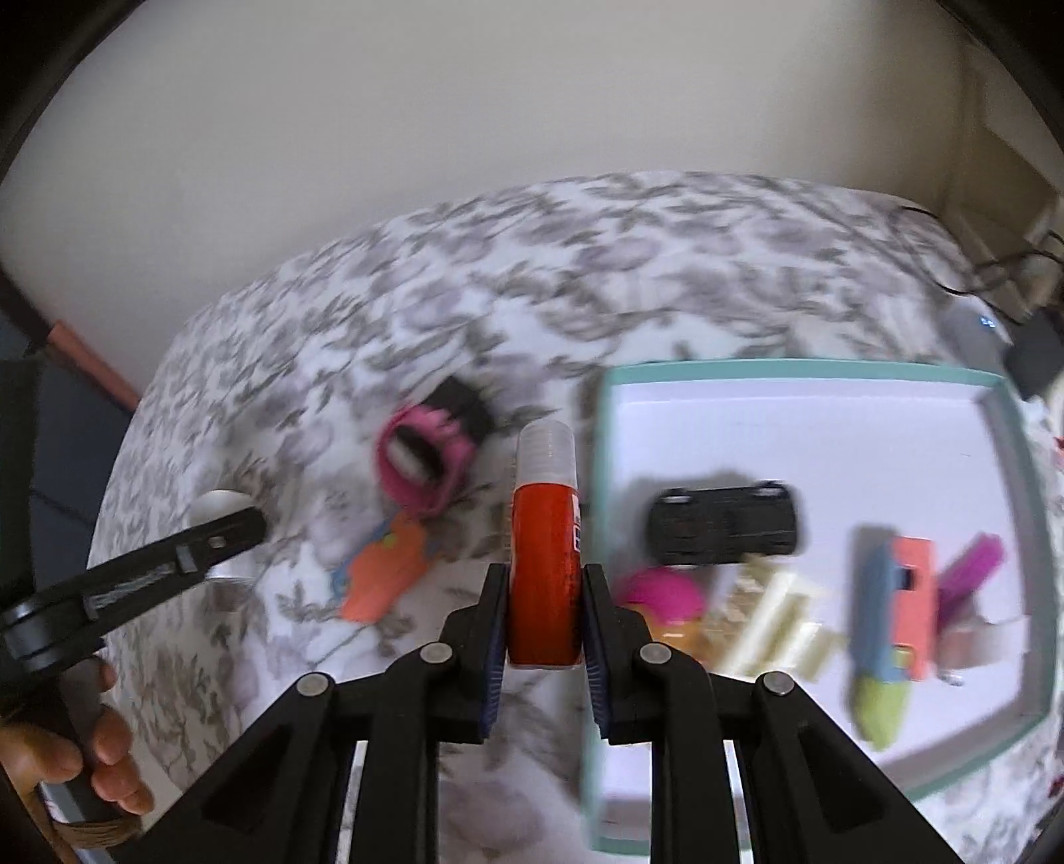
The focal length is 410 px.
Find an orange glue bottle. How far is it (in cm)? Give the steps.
Location: (544, 559)
Edge pixels: (510, 543), (579, 543)
Size in the image = 579 - 510 = 69 px
Physical size ≈ 1.9 cm
Depth = focal length * physical size / size in the image = 410 * 1.9 / 69 = 11.3 cm
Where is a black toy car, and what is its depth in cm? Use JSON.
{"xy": [725, 522], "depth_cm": 16.3}
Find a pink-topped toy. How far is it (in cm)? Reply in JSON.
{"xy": [659, 599], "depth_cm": 14.6}
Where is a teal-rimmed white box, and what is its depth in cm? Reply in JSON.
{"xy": [798, 373], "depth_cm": 18.8}
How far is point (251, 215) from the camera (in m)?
0.422
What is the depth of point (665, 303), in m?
0.253
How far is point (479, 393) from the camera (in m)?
0.217
